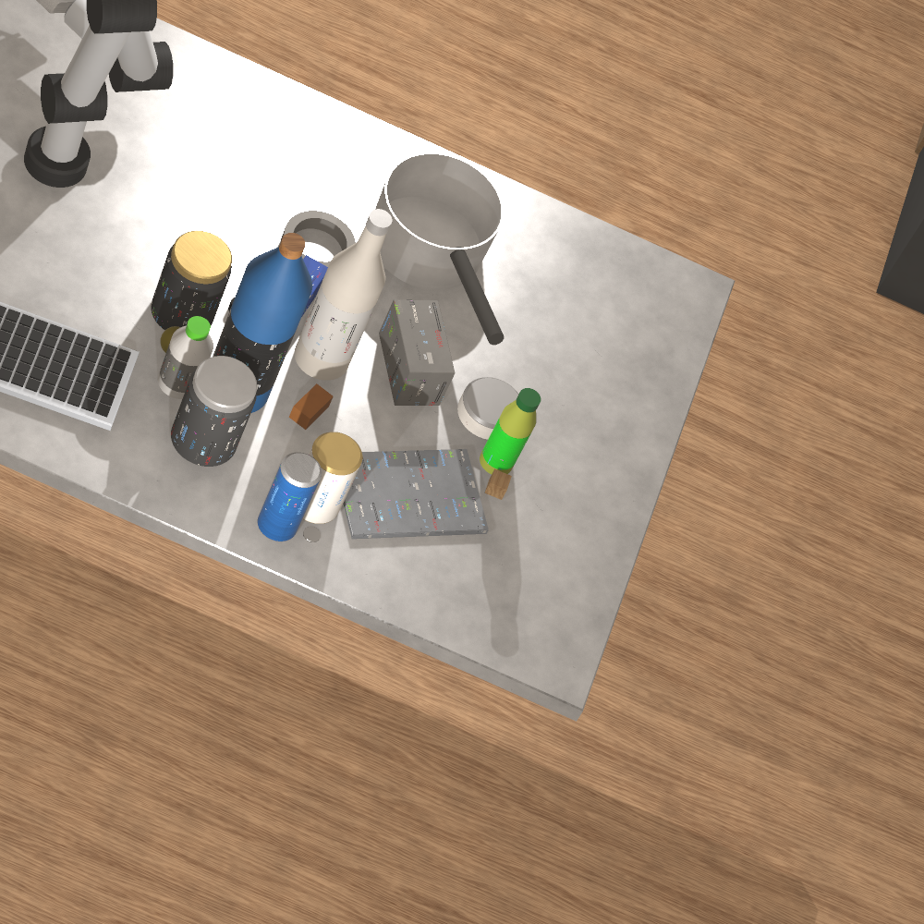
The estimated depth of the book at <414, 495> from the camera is 3.99 meters.
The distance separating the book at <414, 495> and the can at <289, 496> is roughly 0.23 meters.
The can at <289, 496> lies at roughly 3.81 meters from the camera.
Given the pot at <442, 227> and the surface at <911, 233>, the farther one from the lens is the surface at <911, 233>.
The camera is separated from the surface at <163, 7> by 5.25 meters.
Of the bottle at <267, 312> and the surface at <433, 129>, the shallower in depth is the bottle at <267, 312>.
